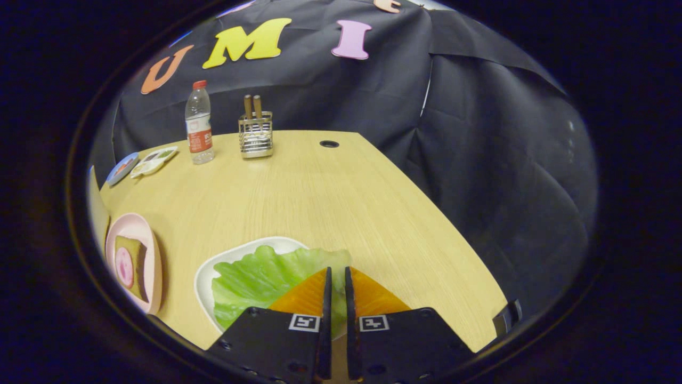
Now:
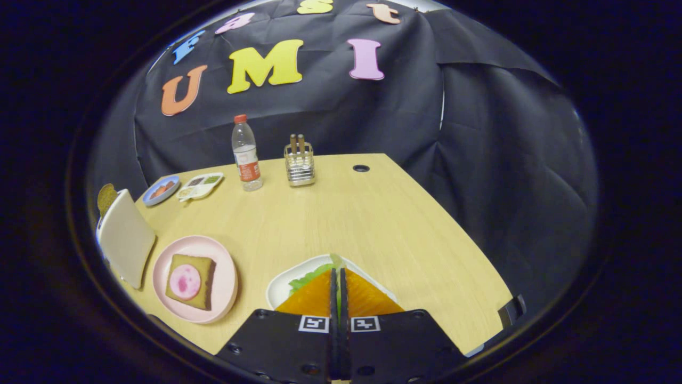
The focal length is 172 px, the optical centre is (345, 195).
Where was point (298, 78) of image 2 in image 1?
[276, 53]
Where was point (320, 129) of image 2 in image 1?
[290, 104]
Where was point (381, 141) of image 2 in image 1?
[356, 121]
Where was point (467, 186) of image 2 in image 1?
[445, 176]
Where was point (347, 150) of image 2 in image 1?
[317, 127]
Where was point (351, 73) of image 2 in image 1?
[334, 51]
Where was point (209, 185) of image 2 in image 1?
[160, 160]
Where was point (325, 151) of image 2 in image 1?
[292, 126]
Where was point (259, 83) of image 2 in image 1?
[235, 58]
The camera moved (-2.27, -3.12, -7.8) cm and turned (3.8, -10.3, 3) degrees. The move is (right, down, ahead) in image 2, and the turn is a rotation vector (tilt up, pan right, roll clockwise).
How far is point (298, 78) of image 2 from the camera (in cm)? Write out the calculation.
Same point in image 1: (276, 53)
Lens distortion: too large to triangulate
Depth by eye ≈ 55.6 cm
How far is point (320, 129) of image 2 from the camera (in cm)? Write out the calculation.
Same point in image 1: (290, 104)
Lens distortion: too large to triangulate
Depth by eye ≈ 72.4 cm
